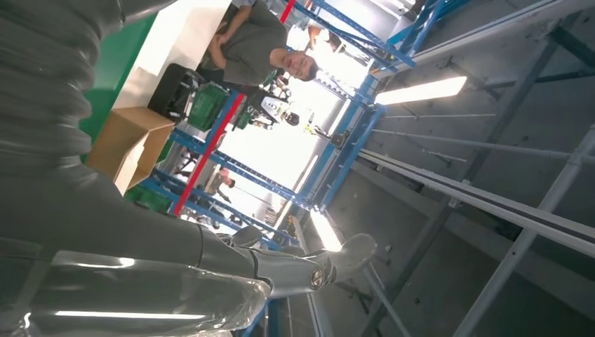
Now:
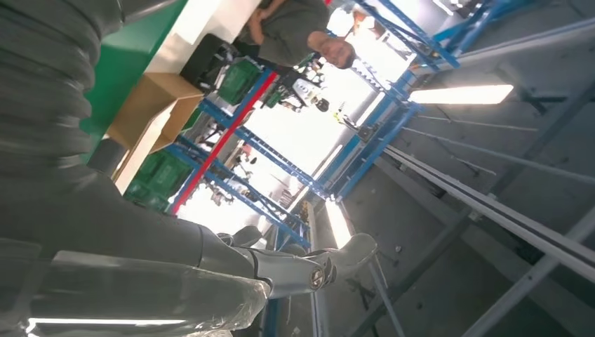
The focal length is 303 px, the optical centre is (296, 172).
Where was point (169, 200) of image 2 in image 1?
hidden
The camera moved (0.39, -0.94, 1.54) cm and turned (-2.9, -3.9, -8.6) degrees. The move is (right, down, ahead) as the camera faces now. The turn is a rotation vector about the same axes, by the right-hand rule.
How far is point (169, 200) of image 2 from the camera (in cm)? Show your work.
Match in image 1: hidden, so can't triangulate
Estimated depth ≈ 269.3 cm
